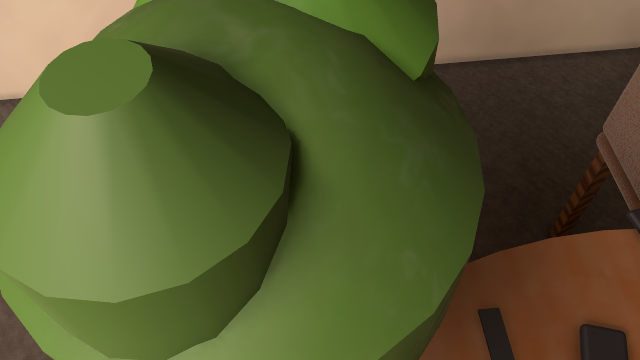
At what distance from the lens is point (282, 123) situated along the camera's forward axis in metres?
0.360

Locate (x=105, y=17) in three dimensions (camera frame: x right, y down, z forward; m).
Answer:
(-0.737, -0.558, 1.878)

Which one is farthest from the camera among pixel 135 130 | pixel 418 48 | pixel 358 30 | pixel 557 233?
pixel 557 233

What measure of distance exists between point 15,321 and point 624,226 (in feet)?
6.175

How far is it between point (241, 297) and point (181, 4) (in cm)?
22.0

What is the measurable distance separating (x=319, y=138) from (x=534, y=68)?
80.00 inches

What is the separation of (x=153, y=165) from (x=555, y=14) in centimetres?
210.2

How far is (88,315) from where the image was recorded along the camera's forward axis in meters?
0.311

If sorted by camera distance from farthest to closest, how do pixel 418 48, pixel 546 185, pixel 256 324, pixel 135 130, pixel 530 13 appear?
pixel 530 13
pixel 546 185
pixel 418 48
pixel 256 324
pixel 135 130

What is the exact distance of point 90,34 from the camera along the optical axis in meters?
1.929

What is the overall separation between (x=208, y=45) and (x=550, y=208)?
164.0 centimetres

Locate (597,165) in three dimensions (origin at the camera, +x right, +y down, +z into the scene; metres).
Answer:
(0.719, -0.038, 1.416)

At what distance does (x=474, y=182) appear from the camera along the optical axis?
1.522ft

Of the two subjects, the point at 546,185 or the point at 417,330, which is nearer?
the point at 417,330

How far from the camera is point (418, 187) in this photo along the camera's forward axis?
41.1 centimetres

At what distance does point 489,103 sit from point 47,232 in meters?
1.965

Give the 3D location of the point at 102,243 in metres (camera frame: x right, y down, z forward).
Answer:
(-0.114, 0.033, 0.285)

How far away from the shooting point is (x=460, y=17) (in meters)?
2.018

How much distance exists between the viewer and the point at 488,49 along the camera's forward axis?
2.158 metres

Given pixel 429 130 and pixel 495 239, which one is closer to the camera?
pixel 429 130

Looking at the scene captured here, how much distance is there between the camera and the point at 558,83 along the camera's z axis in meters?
2.115

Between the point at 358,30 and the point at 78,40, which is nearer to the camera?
the point at 358,30

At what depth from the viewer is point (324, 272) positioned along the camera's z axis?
370 mm
